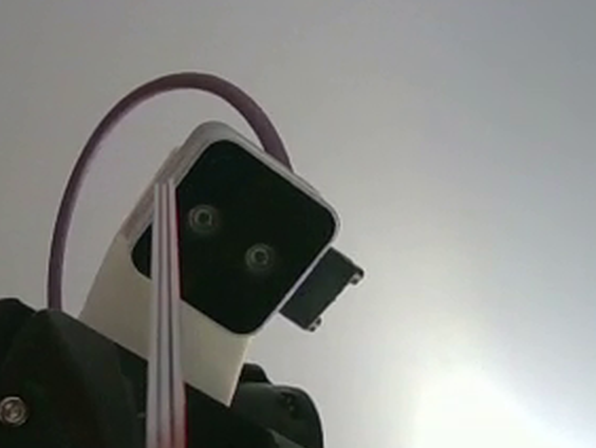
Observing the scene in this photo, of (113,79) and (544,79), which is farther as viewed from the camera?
(544,79)

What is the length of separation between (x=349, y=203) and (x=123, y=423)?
0.589 m

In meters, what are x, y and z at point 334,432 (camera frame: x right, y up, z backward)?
(0.035, -0.200, -0.799)

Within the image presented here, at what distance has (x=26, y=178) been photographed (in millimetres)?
638

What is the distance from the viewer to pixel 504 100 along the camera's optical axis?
75.9 centimetres

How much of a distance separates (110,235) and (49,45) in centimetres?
15.5

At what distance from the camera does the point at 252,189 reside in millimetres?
210

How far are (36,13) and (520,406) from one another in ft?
1.943

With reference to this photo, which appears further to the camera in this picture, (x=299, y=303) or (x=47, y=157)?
(x=47, y=157)

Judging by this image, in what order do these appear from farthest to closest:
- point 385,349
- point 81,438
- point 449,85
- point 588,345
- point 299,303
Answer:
point 588,345 > point 385,349 > point 449,85 > point 299,303 > point 81,438

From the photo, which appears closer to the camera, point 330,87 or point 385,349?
point 330,87

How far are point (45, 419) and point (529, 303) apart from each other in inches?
27.90

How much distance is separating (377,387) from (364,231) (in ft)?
0.519

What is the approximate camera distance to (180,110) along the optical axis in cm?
65.6

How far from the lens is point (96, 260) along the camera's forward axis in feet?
2.171

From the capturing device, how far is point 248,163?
0.207m

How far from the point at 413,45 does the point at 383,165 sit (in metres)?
0.099

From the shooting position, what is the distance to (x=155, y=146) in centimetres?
65.7

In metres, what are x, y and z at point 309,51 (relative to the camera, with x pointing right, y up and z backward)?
(0.006, 0.135, -0.686)

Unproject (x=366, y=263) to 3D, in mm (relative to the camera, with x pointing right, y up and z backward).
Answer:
(58, -36, -757)

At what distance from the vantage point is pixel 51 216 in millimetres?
652

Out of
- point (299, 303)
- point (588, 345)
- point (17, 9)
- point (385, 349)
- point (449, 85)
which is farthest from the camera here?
point (588, 345)

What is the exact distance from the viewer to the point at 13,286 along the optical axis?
65.8 centimetres
